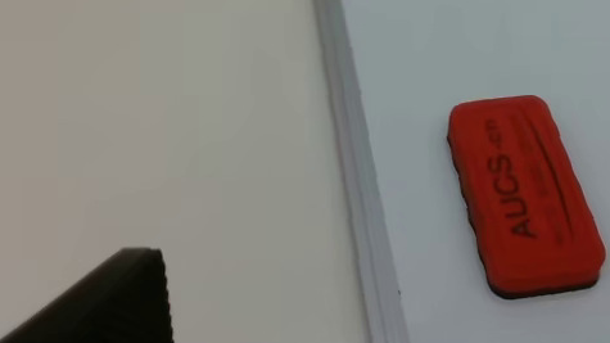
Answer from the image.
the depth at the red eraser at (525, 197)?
Approx. 39.6 cm.

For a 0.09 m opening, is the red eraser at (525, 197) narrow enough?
Yes.

